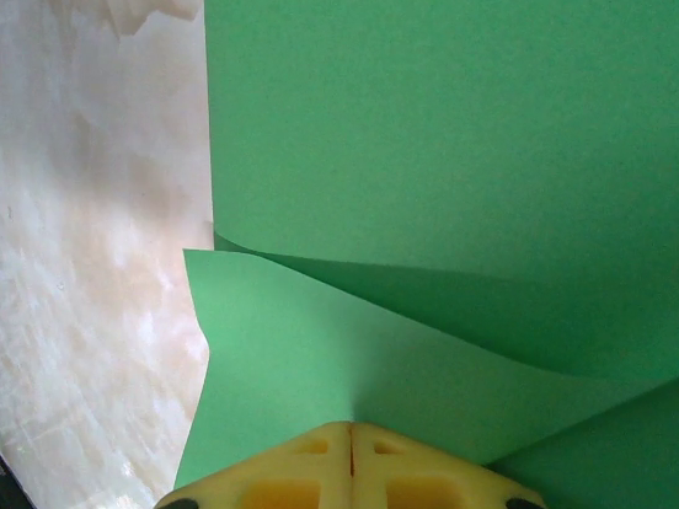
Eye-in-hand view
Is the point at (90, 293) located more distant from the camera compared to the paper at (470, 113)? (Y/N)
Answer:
Y
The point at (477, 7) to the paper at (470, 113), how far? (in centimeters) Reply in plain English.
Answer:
The real-world distance between the point at (477, 7) and the paper at (470, 113) is approximately 1.3 centimeters.
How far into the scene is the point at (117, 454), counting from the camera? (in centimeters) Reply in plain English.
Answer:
The z-distance from the camera to the point at (117, 454) is 18.6 centimeters.
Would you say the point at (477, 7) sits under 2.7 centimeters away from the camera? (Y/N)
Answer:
N
